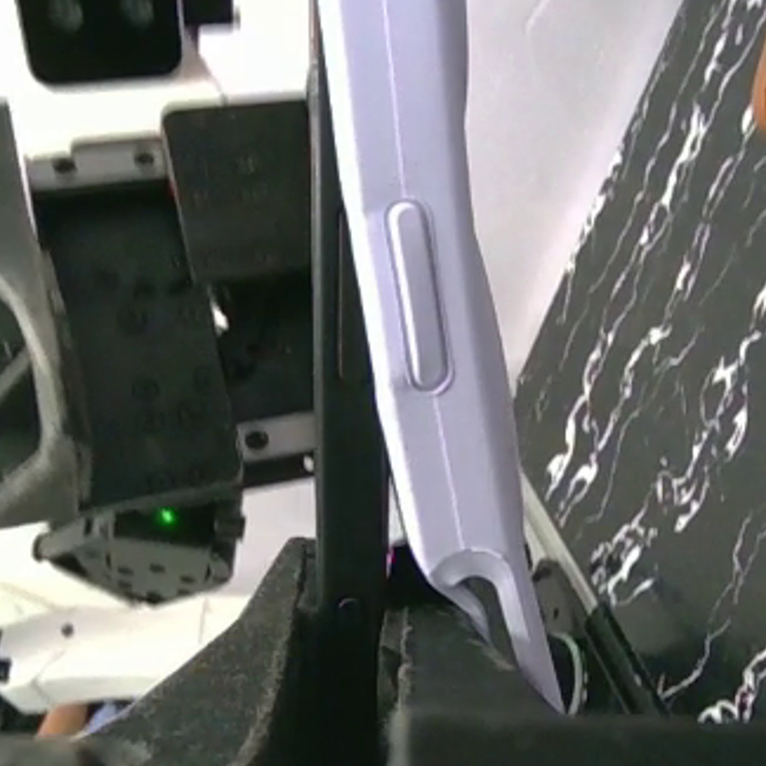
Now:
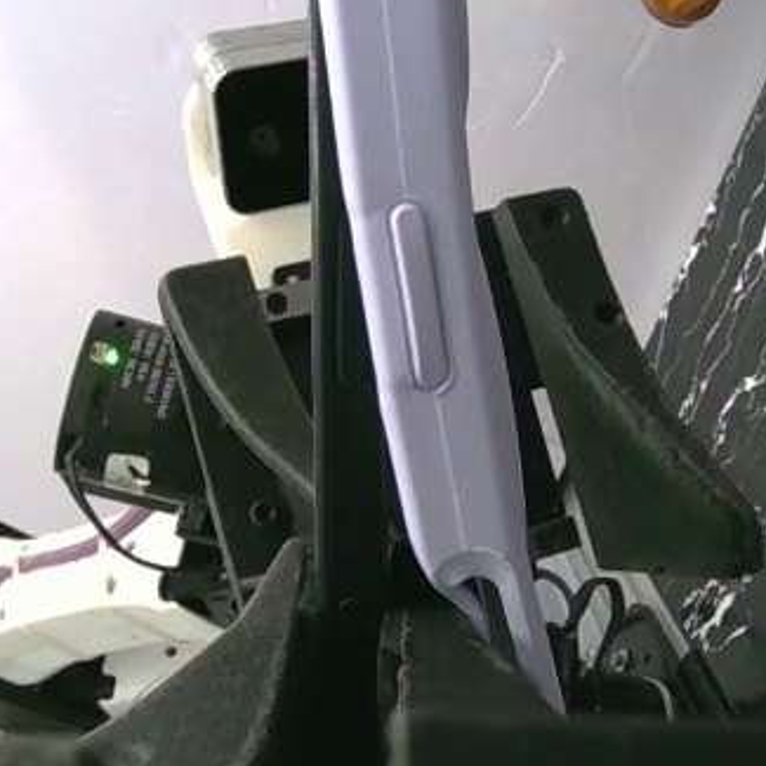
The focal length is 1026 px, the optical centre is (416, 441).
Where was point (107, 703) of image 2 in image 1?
[4, 688]
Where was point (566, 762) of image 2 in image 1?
on the gripper
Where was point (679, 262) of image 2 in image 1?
[586, 213]
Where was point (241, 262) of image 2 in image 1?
moved
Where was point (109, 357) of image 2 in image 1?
moved
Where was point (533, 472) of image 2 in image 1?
hidden
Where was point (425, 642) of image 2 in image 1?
on the gripper
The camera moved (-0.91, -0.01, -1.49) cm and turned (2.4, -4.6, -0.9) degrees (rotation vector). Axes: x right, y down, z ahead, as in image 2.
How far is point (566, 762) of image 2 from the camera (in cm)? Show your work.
Same point in image 1: it moves with the camera, so can't triangulate
Depth by eye ≈ 3.4 cm
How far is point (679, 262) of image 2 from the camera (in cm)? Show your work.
Same point in image 1: (586, 213)
Lens distortion: small
Without the rotation = (586, 213) rotated by (-2.4, 4.6, 0.9) degrees = (673, 258)
Parallax in x = 673 − 679 = -6 px, too small to triangulate
Depth by eye ≈ 77.4 cm
